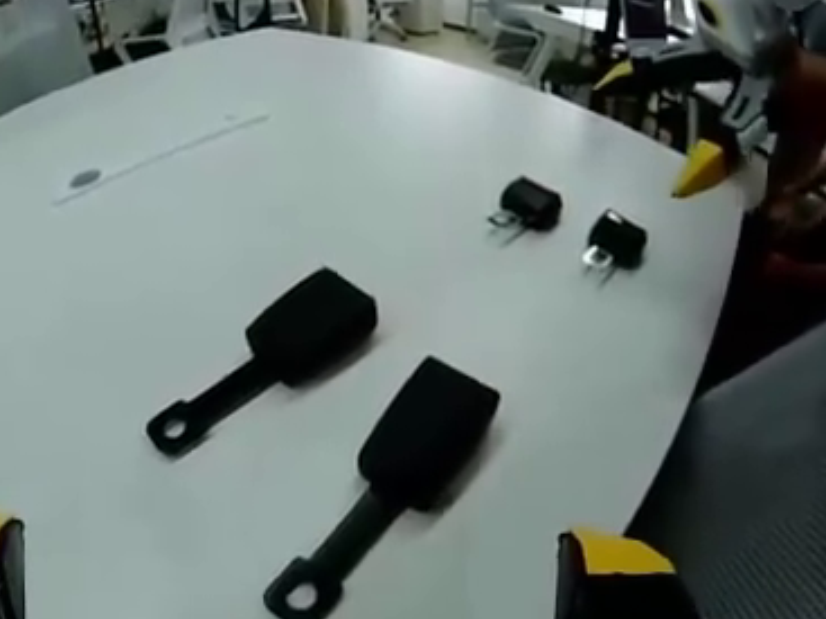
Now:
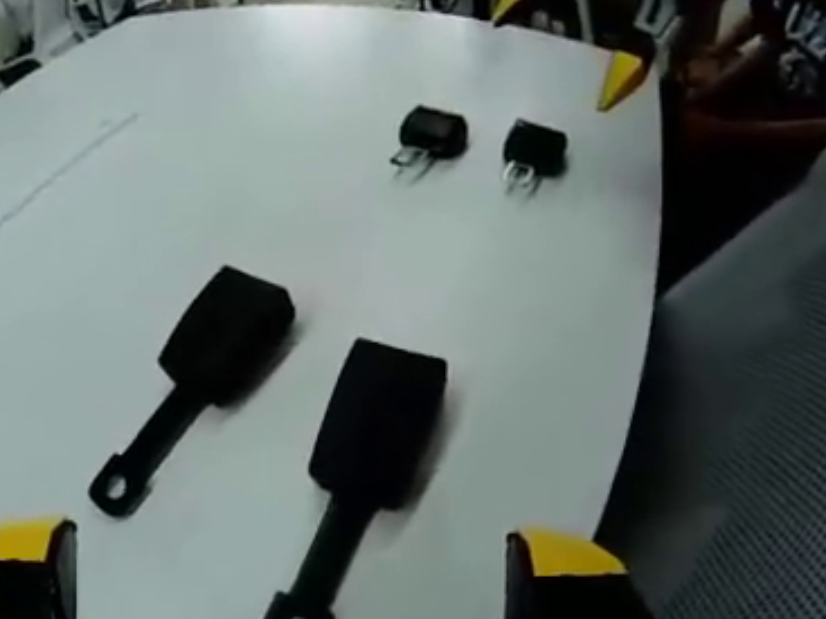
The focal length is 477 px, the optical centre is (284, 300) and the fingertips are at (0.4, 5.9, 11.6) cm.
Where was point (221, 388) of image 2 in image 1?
[294, 371]
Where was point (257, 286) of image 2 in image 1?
[350, 292]
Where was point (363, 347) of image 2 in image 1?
[431, 365]
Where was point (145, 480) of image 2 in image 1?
[204, 430]
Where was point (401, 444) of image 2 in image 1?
[443, 456]
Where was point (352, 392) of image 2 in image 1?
[411, 401]
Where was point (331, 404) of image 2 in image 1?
[391, 407]
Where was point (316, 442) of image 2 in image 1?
[369, 435]
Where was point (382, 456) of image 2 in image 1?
[424, 462]
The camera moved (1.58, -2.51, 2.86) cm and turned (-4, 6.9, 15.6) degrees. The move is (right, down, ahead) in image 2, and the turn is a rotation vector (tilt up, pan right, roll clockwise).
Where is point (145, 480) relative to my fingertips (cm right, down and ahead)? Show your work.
Same point in image 1: (204, 430)
Lens distortion: too large to triangulate
Depth ≈ 23.5 cm
Right of the camera ≈ -7.4 cm
Down from the camera ≈ 9.6 cm
From the fingertips = (right, down, depth) - fingertips = (-7.4, 9.6, 23.5) - (0.4, 5.9, 11.6) = (-7.8, 3.7, 11.9) cm
Would closing now pinch that exact spot? no
